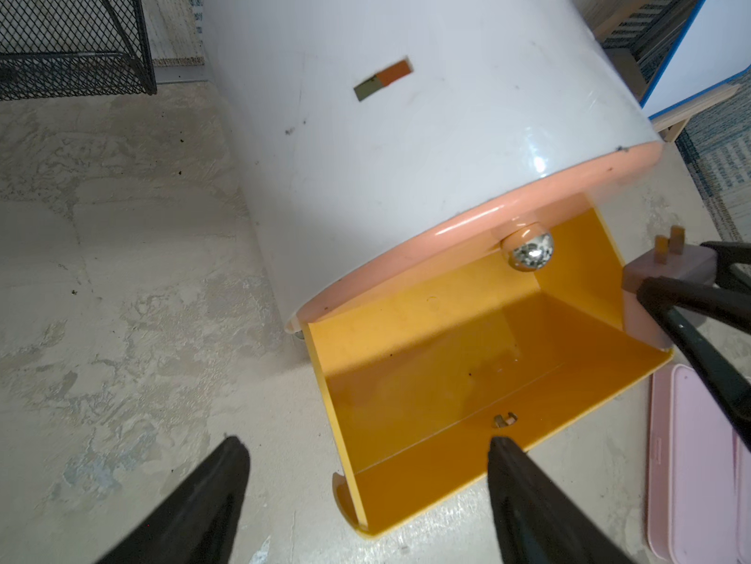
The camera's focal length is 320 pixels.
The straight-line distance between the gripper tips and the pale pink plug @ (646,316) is 19 centimeters.
